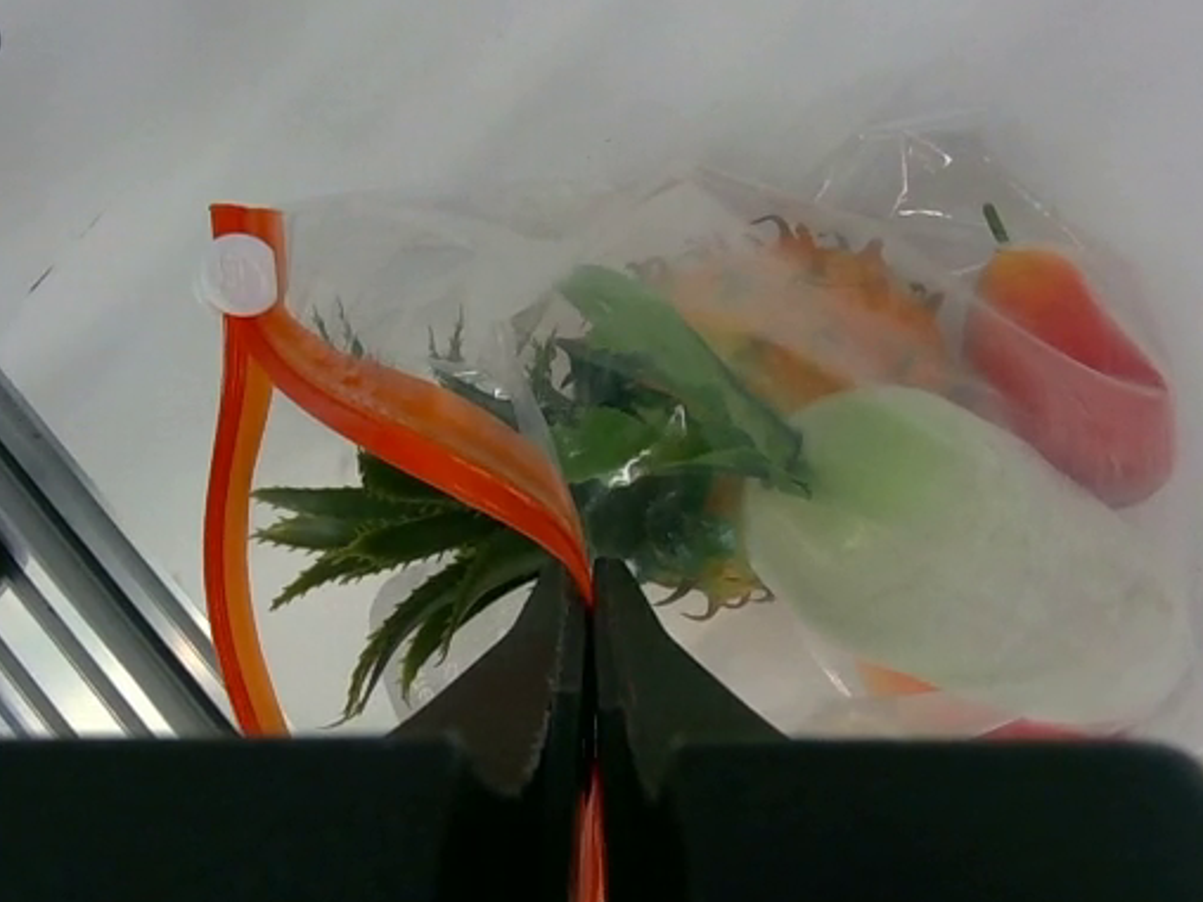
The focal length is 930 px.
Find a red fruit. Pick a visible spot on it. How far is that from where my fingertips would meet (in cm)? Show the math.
Where the fingertips would meet: pixel (588, 576), depth ~ 14.9 cm
Red fruit: pixel (1081, 396), depth ~ 27.8 cm
Forward = object depth - fingertip depth = 27.8 - 14.9 = 12.9 cm
Right of the fingertips ~ 14.7 cm
Down from the fingertips ~ -3.7 cm
Straight-line distance = sqrt(forward**2 + right**2 + down**2) = sqrt(12.9**2 + 14.7**2 + (-3.7)**2) = 19.9 cm
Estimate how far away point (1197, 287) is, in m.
0.299
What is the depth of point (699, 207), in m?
0.331
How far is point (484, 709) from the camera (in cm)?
8.6
